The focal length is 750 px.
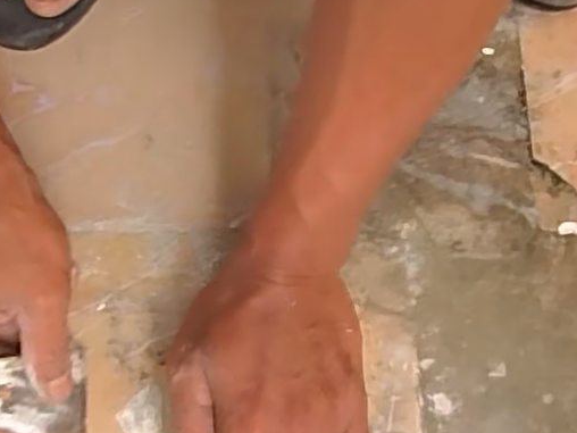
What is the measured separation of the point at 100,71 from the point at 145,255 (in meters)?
0.13

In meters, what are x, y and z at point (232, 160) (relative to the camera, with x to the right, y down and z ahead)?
(-0.034, -0.034, 0.445)

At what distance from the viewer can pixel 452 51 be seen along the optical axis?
0.965 feet

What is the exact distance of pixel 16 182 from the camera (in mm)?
357

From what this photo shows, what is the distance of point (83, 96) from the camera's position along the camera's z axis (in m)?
0.46

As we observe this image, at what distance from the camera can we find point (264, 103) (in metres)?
0.46

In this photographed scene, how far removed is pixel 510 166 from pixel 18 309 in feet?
0.93

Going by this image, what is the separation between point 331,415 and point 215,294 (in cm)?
8.0

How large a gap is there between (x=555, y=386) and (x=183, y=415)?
0.20 m

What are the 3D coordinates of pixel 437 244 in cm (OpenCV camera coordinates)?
(8.4, 1.5, 43.8)

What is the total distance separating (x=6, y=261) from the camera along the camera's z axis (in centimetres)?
35.0

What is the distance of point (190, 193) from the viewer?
0.44m

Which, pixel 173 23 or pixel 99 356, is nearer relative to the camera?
pixel 99 356

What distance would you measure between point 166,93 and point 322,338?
18.2 cm

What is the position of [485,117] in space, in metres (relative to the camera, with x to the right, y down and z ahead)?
(0.118, -0.060, 0.458)

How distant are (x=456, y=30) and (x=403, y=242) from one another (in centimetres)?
17.3

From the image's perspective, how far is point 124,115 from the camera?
0.46 meters

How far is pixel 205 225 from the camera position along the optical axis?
436 millimetres

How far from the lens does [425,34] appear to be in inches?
11.34
